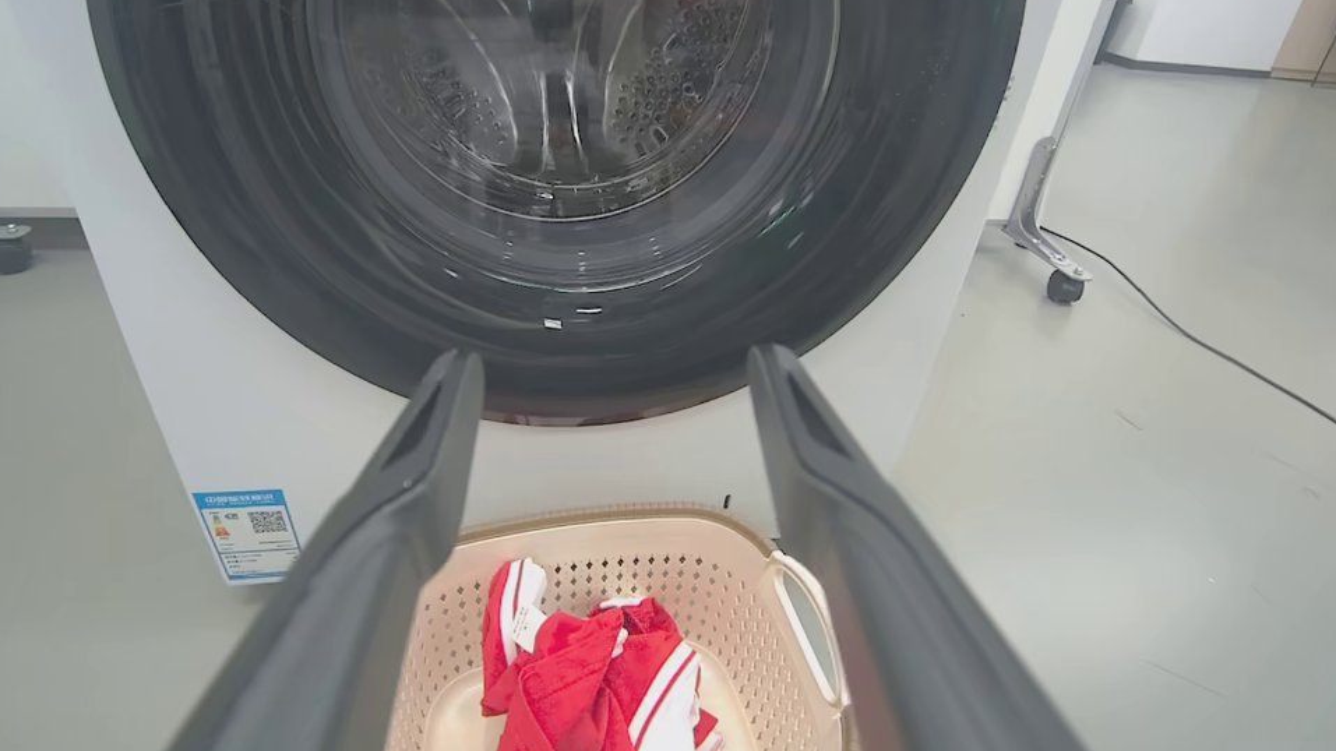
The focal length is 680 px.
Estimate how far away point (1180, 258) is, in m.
1.253
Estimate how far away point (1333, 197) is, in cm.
162.3
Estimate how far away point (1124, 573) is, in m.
0.642
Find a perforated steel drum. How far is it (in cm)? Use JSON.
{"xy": [687, 39], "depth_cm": 40.5}
